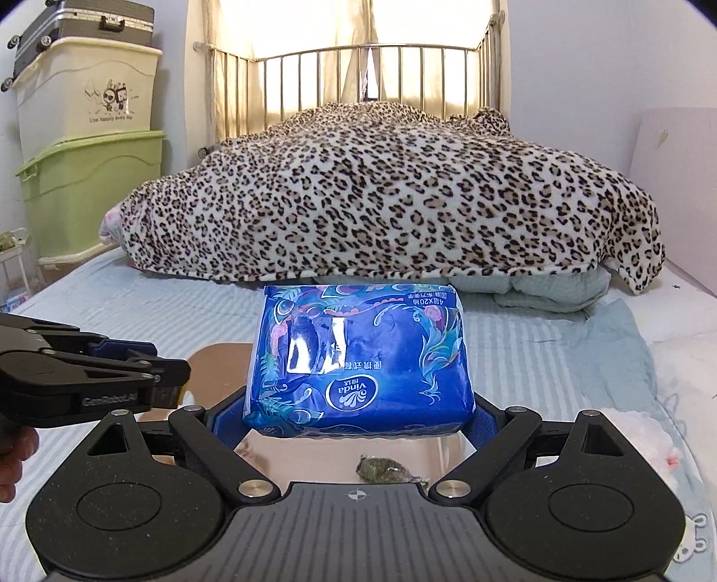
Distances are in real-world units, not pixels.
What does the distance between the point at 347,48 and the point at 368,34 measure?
156 mm

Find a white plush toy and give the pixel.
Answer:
(641, 443)

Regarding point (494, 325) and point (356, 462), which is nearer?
point (356, 462)

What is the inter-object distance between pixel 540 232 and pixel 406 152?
321mm

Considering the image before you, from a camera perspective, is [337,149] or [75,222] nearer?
[337,149]

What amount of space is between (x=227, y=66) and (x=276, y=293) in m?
2.02

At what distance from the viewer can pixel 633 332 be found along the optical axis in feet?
1.61

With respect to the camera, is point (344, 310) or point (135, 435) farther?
point (344, 310)

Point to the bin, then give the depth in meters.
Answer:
(211, 358), 0.395 meters

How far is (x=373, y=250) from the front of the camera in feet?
2.20

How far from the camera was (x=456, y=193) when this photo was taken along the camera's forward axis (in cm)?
59.3

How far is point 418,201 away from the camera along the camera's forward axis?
61.1cm

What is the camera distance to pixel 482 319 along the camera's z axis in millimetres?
649

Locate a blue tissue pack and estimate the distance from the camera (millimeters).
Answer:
[359,358], 117 millimeters

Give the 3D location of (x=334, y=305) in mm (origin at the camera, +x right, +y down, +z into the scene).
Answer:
(-9, -3, 131)

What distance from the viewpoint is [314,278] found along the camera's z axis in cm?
76.0

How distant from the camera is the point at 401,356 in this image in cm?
11.7

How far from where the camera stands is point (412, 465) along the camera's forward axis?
362 mm

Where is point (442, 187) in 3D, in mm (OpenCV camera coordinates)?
(166, -244, 597)

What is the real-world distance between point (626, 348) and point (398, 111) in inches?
53.57
